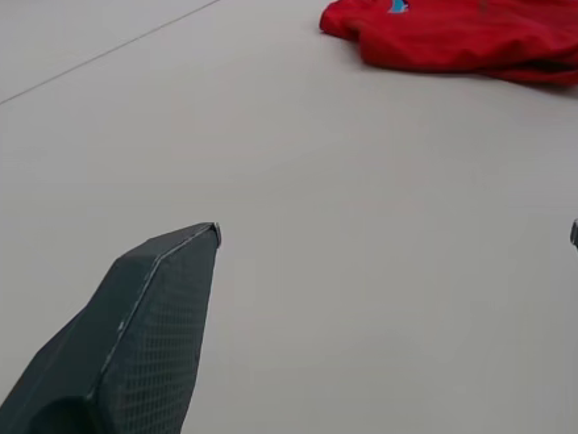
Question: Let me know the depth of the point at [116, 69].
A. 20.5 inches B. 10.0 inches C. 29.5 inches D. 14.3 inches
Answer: D. 14.3 inches

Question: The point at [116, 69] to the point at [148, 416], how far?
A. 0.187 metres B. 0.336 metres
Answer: B. 0.336 metres

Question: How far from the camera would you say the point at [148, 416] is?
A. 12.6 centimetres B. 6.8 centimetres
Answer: B. 6.8 centimetres

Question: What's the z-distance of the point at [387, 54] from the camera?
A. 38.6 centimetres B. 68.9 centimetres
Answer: A. 38.6 centimetres

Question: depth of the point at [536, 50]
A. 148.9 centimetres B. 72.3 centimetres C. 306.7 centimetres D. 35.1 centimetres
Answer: D. 35.1 centimetres

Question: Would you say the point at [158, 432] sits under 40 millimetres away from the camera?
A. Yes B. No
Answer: B. No

